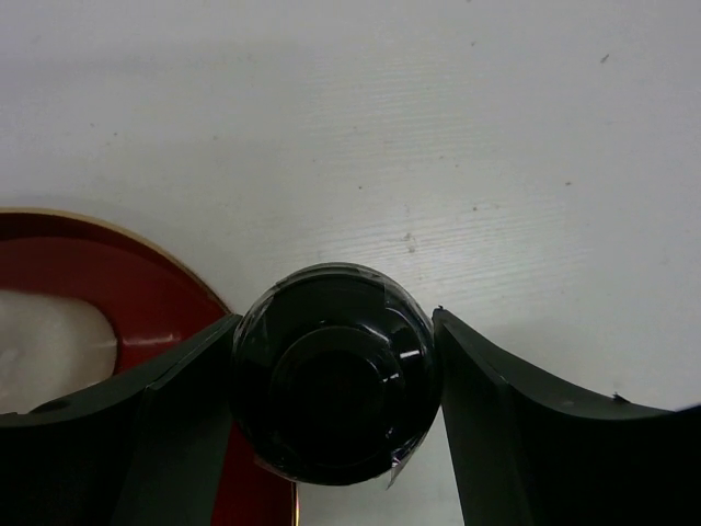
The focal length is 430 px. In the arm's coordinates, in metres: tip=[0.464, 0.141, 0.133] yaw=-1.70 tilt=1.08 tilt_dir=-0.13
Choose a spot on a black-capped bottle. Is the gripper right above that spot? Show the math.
Black-capped bottle: at (329, 384)
Where the gripper would land: (337, 322)
Error right in the image ~ -0.001 m
Error up in the image ~ -0.018 m
Image right, in the arm's axes = (cos(yaw), sin(yaw)) = (cos(-1.70), sin(-1.70)) = (-0.129, -0.992)
Image up, in the arm's axes = (-sin(yaw), cos(yaw)) = (0.992, -0.129)
Move = error right * image right + error up * image up = -0.001 * (-0.129, -0.992) + (-0.018) * (0.992, -0.129) = (-0.018, 0.003) m
Goal = tip + move = (0.464, 0.141) + (-0.018, 0.003) = (0.446, 0.144) m
Length of the move = sqrt((-0.018)**2 + 0.003**2) = 0.018 m
Lined up (within 0.02 m)? 0.018 < 0.02, so yes
